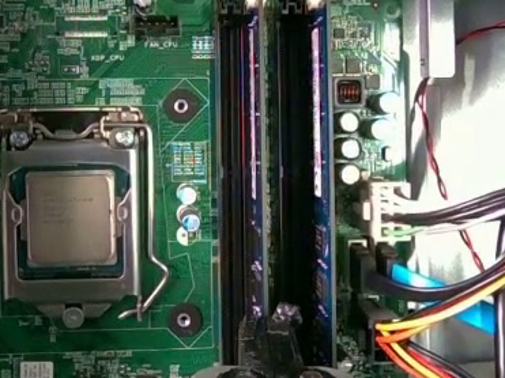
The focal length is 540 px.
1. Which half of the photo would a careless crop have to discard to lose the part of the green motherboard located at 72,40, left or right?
left
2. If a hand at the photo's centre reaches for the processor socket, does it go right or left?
left
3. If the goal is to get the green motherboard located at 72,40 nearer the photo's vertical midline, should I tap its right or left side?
left
